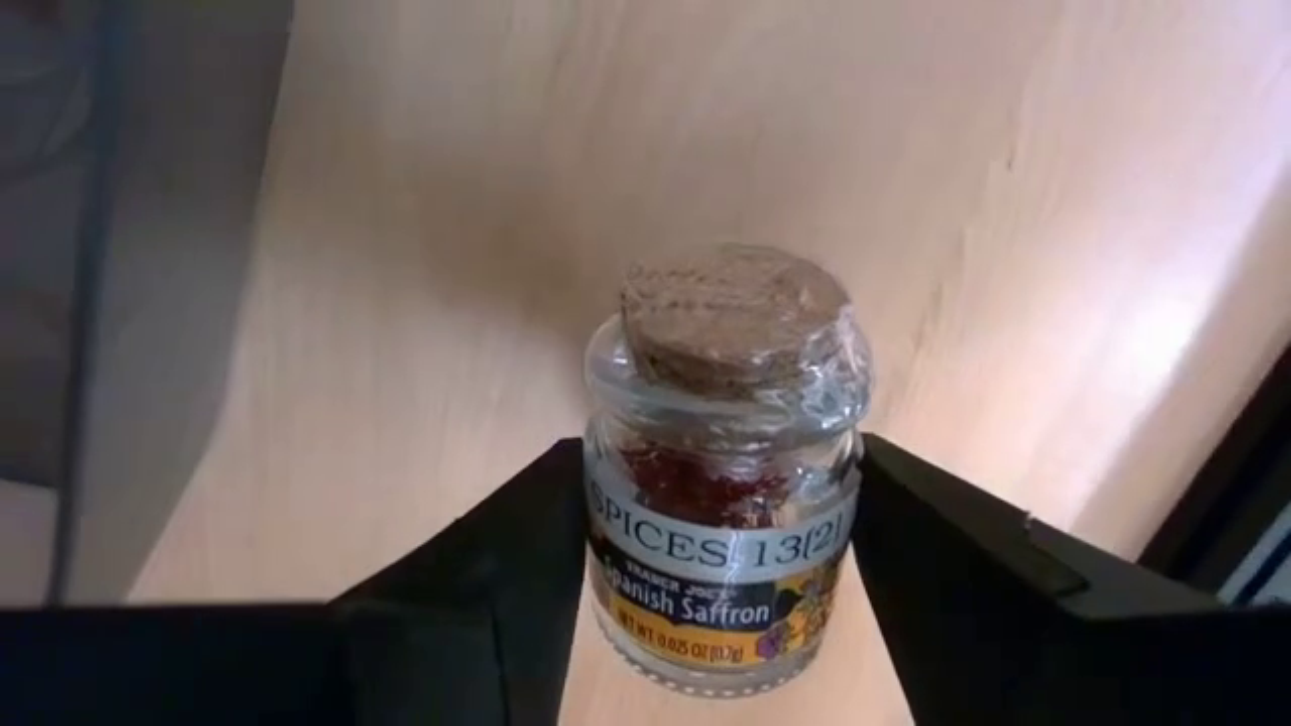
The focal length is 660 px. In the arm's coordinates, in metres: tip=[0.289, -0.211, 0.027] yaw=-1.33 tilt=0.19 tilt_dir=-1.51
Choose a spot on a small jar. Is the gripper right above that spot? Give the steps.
Small jar: at (729, 355)
Spot straight below the gripper: (705, 474)
Error right in the image ~ -0.004 m
Error up in the image ~ 0.029 m
Image right, in the arm's axes = (cos(yaw), sin(yaw)) = (cos(-1.33), sin(-1.33)) = (0.238, -0.971)
Image up, in the arm's axes = (-sin(yaw), cos(yaw)) = (0.971, 0.238)
Move = error right * image right + error up * image up = -0.004 * (0.238, -0.971) + 0.029 * (0.971, 0.238) = (0.027, 0.011) m
Target = tip + move = (0.289, -0.211) + (0.027, 0.011) = (0.316, -0.200) m
Distance to move = sqrt(0.027**2 + 0.011**2) = 0.029 m
Lined up (within 0.02 m)? 0.029 >= 0.02, so no
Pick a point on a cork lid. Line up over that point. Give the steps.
Cork lid: at (737, 313)
Spot straight below the gripper: (705, 474)
Error right in the image ~ -0.001 m
Error up in the image ~ 0.032 m
Image right, in the arm's axes = (cos(yaw), sin(yaw)) = (cos(-1.33), sin(-1.33)) = (0.238, -0.971)
Image up, in the arm's axes = (-sin(yaw), cos(yaw)) = (0.971, 0.238)
Move = error right * image right + error up * image up = -0.001 * (0.238, -0.971) + 0.032 * (0.971, 0.238) = (0.031, 0.009) m
Target = tip + move = (0.289, -0.211) + (0.031, 0.009) = (0.320, -0.202) m
Distance to move = sqrt(0.031**2 + 0.009**2) = 0.032 m
Lined up before the move (within 0.02 m)? 0.032 >= 0.02, so no
